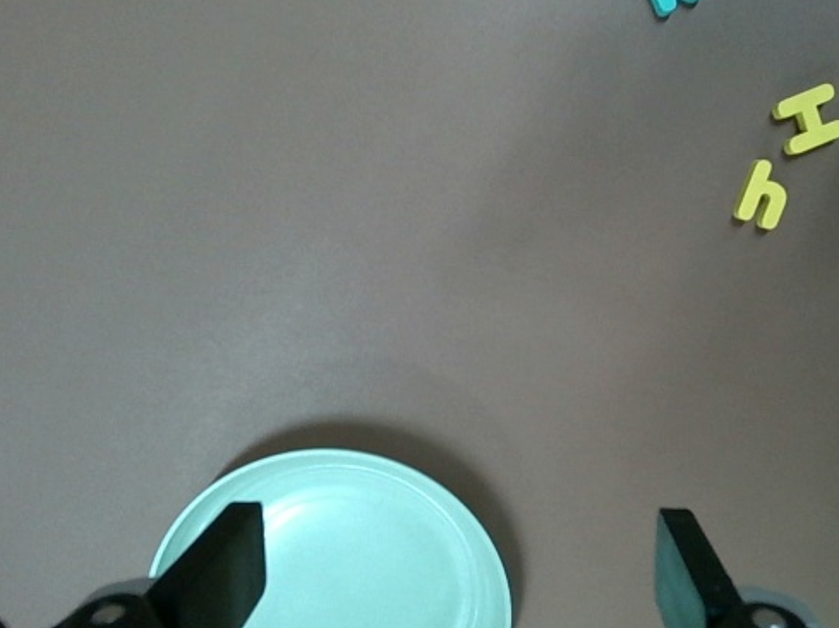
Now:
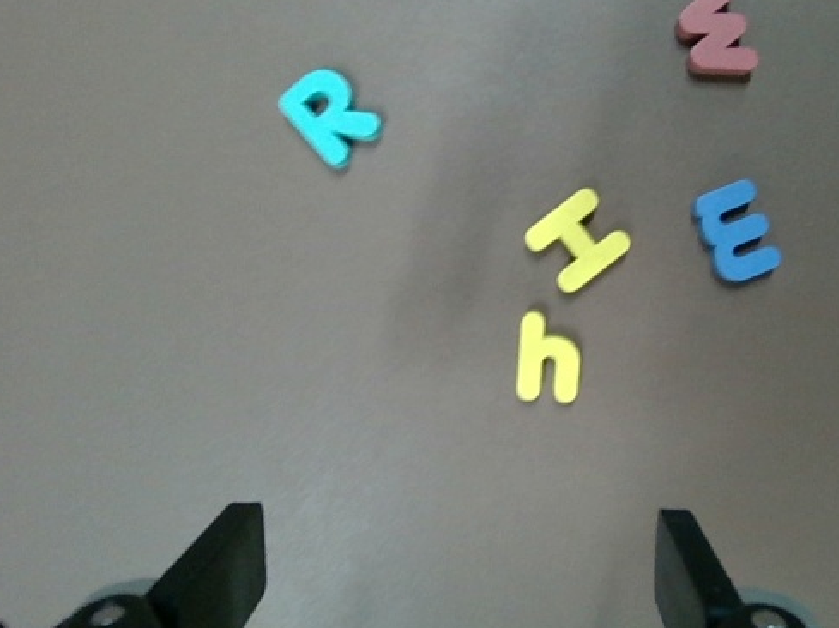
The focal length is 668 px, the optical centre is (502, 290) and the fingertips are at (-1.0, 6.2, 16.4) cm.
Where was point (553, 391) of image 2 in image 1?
[761, 219]
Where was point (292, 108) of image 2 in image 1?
out of view
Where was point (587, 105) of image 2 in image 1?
out of view
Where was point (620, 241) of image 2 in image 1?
[838, 127]
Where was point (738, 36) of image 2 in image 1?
out of view
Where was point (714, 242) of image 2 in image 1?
out of view
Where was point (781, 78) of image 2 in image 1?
out of view
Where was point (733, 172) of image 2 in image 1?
out of view
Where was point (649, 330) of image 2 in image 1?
[834, 196]
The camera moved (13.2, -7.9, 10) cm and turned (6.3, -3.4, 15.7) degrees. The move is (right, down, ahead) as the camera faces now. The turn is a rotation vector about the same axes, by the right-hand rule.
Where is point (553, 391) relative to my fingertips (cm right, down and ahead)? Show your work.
Same point in image 1: (761, 219)
Lens distortion: small
Corrected for the turn = (761, 219) rotated by (-6.3, 3.4, -15.7) degrees = (784, 217)
Shift in x = 784 − 553 = 231 px
Pixels from centre = 784 − 502 = 282 px
Depth = (focal length × move right − pixels from centre × move ahead) / shift = (668 × 13.2 − 282 × 10) / 231 = (8817.6 − 2820) / 231 = 5997.6 / 231 = 26.0 cm
Right of the camera = (x − centre x) × depth / focal length = (553 − 502) × 26.0 / 668 = 2.0 cm
Down from the camera = (y − centre y) × depth / focal length = (391 − 290) × 26.0 / 668 = 3.9 cm
Offset = (right, down, depth) − fingertips = (2.0, 3.9, 26.0) − (-1.0, 6.2, 16.4) = (3.0, -2.3, 9.6) cm
Between the fingers? no
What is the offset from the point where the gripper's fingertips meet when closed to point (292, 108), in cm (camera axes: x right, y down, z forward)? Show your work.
Same point in image 1: out of view, so can't triangulate
Depth by eye ≈ 25.3 cm
Right of the camera = (x − centre x) × depth / focal length = (292 − 502) × 25.3 / 668 = -8.0 cm
Down from the camera = (y − centre y) × depth / focal length = (108 − 290) × 25.3 / 668 = -6.9 cm
Offset = (right, down, depth) − fingertips = (-8.0, -6.9, 25.3) − (-1.0, 6.2, 16.4) = (-7.0, -13.1, 8.9) cm
Between the fingers? no
